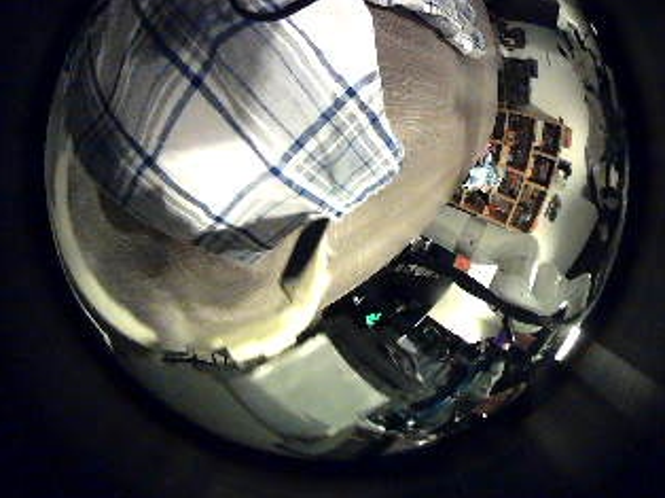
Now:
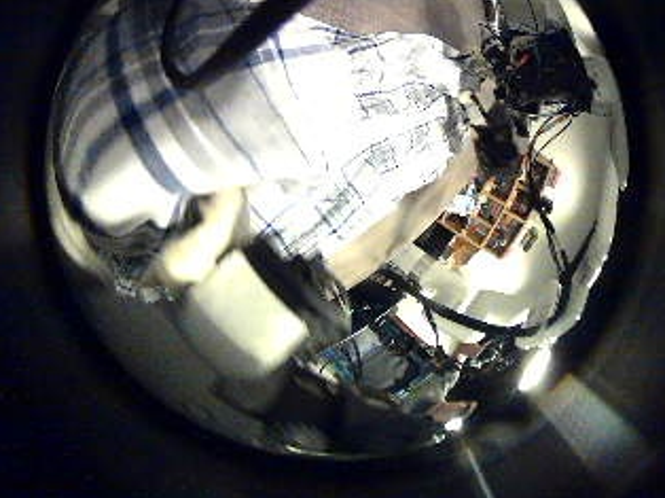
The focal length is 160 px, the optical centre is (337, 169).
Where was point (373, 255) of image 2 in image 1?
[406, 192]
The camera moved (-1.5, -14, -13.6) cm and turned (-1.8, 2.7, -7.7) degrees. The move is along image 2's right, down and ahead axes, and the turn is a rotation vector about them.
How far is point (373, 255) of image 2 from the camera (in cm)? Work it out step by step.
In image 1: (406, 192)
Lens distortion: too large to triangulate
Depth by eye ≈ 28.2 cm
